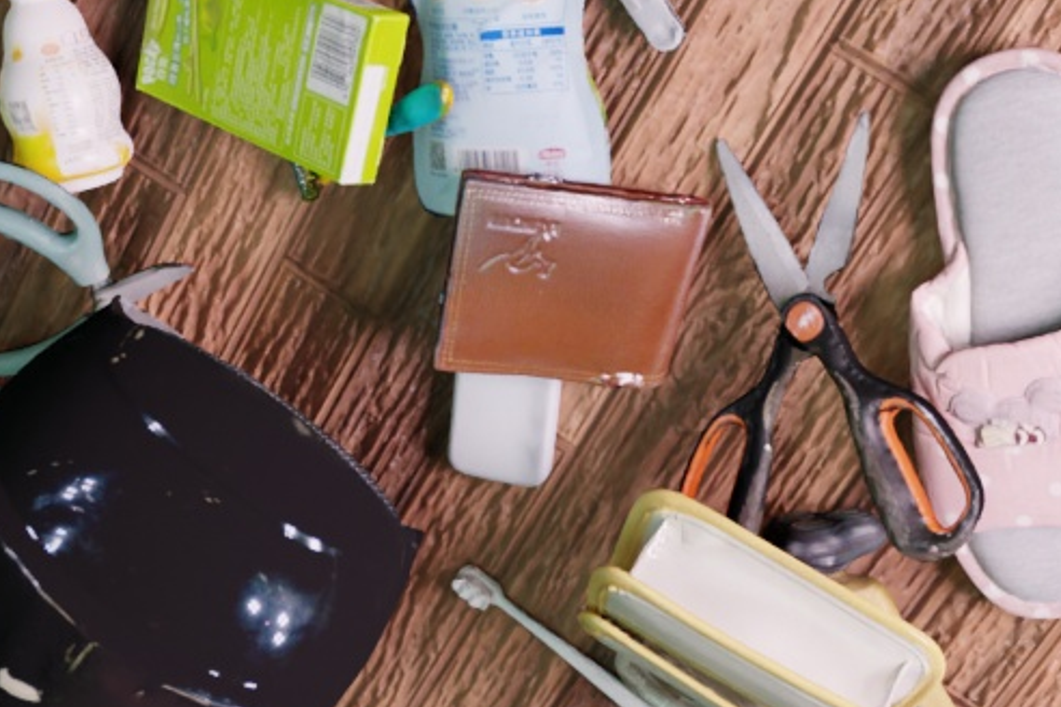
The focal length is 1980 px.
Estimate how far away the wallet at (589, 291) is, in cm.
95.9
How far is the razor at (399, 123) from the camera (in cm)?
97.6
